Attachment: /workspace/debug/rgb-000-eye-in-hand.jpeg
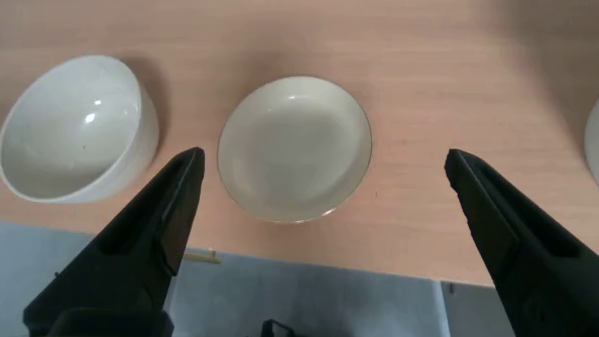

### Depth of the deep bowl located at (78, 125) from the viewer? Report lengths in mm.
roughly 367 mm

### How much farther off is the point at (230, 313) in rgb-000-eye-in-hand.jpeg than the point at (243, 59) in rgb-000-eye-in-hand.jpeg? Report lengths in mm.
roughly 616 mm

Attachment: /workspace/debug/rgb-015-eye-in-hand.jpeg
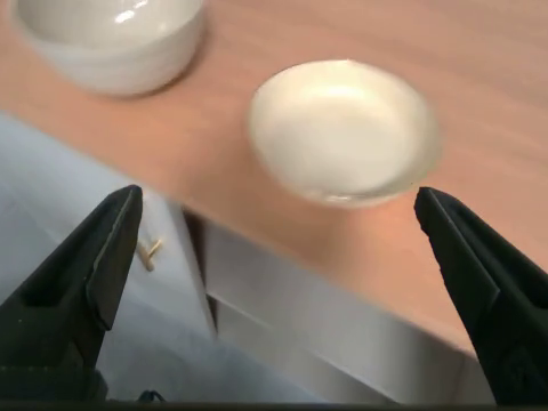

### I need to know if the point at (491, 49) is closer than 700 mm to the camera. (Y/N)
Y

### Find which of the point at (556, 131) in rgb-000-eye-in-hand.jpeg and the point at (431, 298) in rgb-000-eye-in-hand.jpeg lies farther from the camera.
the point at (431, 298) in rgb-000-eye-in-hand.jpeg

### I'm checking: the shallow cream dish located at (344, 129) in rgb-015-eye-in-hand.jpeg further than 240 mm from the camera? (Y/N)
Y

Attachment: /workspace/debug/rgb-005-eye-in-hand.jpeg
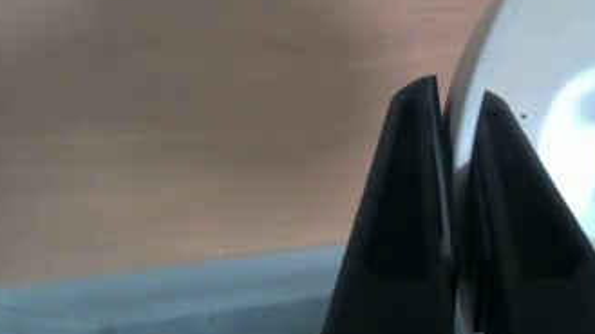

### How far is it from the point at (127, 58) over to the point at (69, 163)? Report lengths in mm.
roughly 60 mm

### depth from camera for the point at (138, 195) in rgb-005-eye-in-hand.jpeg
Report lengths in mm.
roughly 315 mm

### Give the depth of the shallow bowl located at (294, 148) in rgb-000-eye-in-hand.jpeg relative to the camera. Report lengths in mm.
roughly 329 mm

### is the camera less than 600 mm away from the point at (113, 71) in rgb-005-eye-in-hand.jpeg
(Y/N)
Y

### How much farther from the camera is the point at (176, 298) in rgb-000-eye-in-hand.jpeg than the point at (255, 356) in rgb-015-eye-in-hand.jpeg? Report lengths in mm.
181 mm

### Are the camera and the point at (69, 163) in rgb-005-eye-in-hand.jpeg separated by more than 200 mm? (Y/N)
Y

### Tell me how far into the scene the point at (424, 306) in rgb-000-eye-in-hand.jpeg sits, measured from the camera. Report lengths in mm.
roughly 894 mm

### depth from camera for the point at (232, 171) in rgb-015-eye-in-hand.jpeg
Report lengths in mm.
roughly 292 mm

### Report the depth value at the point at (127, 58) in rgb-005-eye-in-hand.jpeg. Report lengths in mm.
roughly 326 mm

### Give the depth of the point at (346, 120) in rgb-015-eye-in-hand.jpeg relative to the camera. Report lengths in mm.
roughly 320 mm

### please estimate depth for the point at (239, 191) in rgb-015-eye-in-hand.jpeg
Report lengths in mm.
roughly 283 mm

